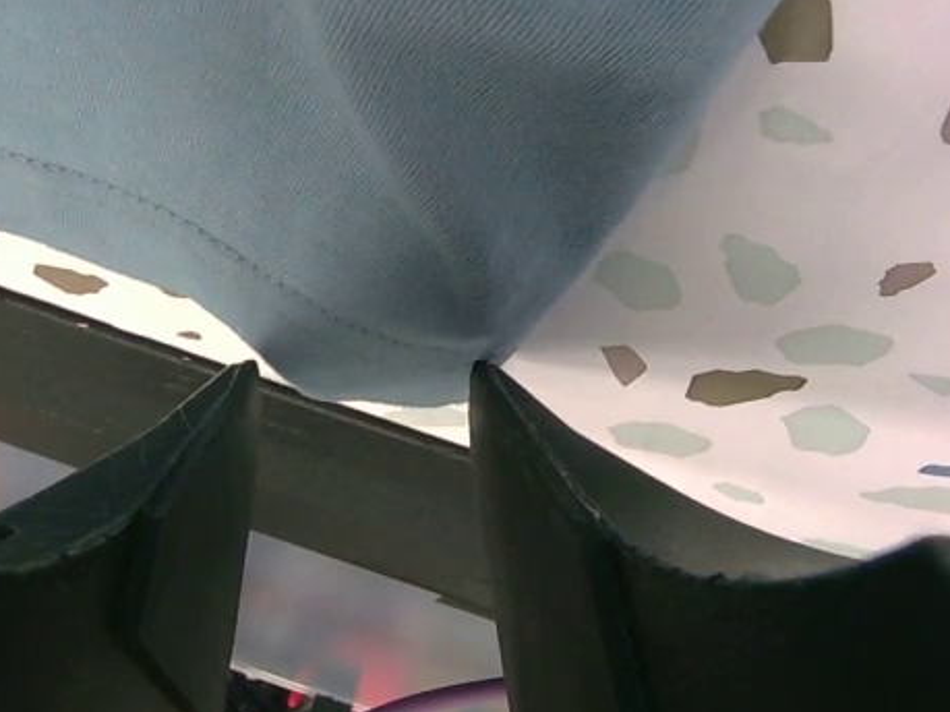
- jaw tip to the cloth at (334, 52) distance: 7.2 cm
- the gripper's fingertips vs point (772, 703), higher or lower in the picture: higher
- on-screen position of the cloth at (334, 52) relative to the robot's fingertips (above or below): above
